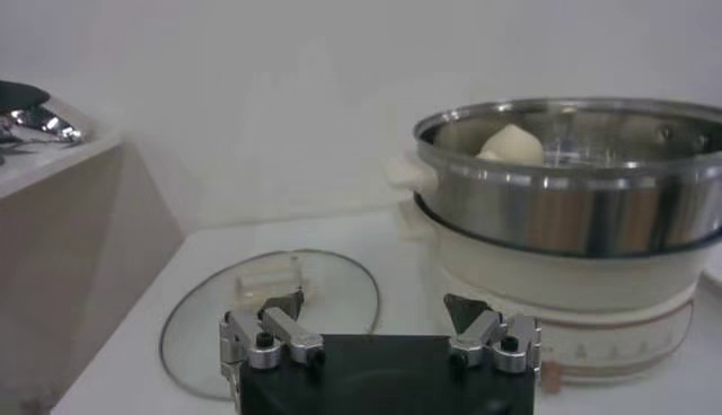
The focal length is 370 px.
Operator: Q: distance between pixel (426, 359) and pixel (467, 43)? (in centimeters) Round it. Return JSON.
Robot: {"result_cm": 59}
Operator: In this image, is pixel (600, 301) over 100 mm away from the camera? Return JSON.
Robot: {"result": true}
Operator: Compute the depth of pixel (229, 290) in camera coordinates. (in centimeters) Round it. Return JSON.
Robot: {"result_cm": 53}
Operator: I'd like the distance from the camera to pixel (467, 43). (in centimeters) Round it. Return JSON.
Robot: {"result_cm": 61}
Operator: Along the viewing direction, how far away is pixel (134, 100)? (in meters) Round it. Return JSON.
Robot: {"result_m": 0.63}
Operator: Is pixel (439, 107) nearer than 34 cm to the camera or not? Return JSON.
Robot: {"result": false}
